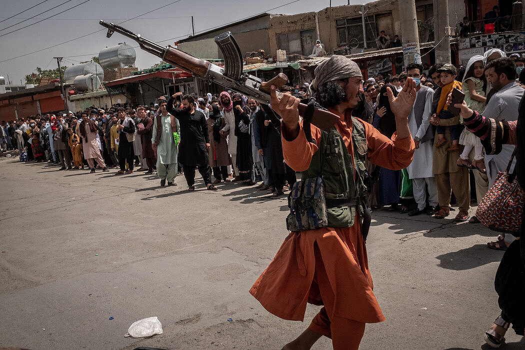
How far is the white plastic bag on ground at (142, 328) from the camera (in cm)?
368.8
